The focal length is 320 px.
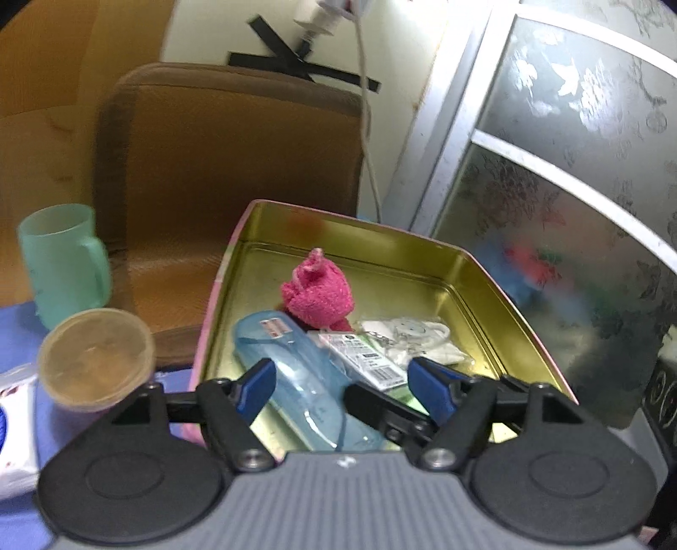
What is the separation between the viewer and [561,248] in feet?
1.275

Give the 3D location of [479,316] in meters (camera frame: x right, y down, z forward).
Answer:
(0.175, 0.035, 0.386)

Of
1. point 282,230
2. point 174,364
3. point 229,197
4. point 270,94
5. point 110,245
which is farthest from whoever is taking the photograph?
point 282,230

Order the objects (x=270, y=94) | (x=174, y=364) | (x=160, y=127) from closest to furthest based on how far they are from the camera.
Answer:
(x=174, y=364)
(x=160, y=127)
(x=270, y=94)

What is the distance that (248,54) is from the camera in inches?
10.70

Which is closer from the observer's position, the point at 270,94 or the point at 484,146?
the point at 270,94

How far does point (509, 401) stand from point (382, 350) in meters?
0.184

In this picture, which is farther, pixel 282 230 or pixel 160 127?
pixel 282 230

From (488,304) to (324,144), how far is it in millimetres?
295

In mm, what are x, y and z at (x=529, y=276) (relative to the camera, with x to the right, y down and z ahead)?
(293, -22, 439)

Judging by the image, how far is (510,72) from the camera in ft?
1.234

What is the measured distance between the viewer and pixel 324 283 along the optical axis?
28.1 cm

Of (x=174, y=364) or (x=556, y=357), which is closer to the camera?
(x=174, y=364)

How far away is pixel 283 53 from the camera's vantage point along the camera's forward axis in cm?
29.1

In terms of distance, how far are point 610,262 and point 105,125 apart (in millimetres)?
645

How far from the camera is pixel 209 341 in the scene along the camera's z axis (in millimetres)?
175

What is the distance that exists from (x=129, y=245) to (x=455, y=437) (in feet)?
1.180

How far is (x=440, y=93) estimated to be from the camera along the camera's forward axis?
438 millimetres

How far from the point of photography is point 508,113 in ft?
1.323

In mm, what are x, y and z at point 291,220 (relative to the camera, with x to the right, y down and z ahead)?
(-66, -85, 375)

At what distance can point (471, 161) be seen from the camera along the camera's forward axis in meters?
0.476

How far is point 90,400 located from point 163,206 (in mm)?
239

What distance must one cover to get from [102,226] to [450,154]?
0.532 metres
